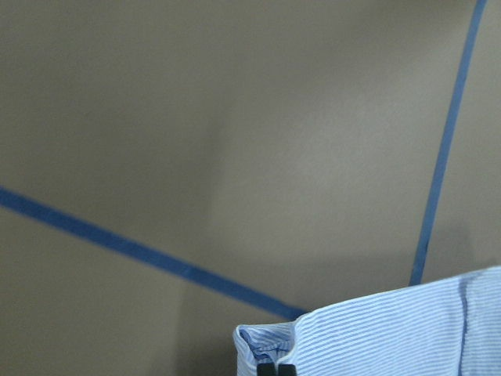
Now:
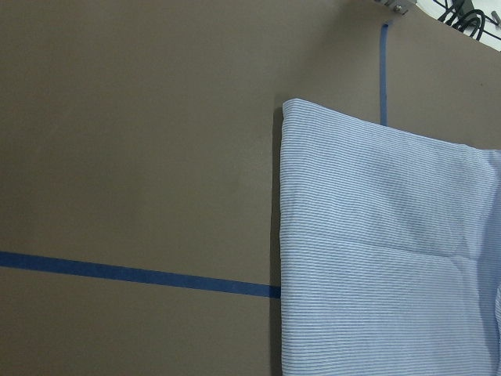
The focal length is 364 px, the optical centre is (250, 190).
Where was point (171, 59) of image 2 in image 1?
out of view
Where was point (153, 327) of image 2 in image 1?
[71, 284]
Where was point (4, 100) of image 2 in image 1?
out of view
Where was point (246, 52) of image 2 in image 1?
out of view
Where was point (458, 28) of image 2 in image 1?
out of view
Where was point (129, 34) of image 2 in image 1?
out of view
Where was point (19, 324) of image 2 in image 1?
out of view
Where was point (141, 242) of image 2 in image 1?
[85, 178]
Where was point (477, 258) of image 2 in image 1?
out of view
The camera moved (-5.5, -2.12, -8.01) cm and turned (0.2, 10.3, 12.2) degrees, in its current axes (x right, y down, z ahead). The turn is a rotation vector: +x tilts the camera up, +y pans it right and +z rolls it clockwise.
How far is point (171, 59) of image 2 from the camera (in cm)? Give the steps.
Match in image 1: out of view, so can't triangulate
Depth ≈ 33.3 cm
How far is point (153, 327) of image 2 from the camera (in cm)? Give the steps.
Match in image 1: (71, 284)
Lens distortion: small
With the camera's turn undone = (71, 284) rotated by (-0.2, -10.3, -12.2) degrees = (9, 343)
Disparity in x = 9 - 153 = -144 px
Pixels from centre = 9 - 250 = -241 px
Depth = (focal length * move right - pixels from centre * move ahead) / disparity = (364 * (-5.5) - (-241) * (-8.01)) / (-144) = (-2002 - 1930.41) / (-144) = -3932.41 / (-144) = 27.3 cm
